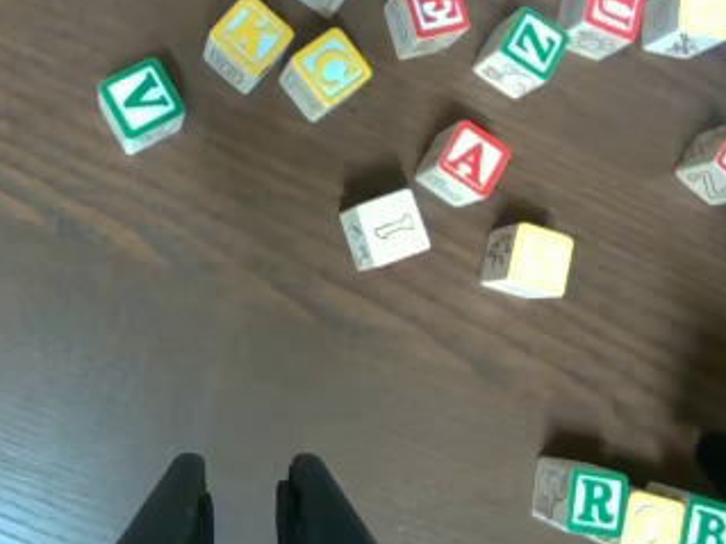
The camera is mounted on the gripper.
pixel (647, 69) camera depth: 44.0 cm
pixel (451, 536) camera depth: 38.4 cm
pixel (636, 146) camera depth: 43.3 cm
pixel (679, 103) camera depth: 44.4 cm
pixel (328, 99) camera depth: 34.9 cm
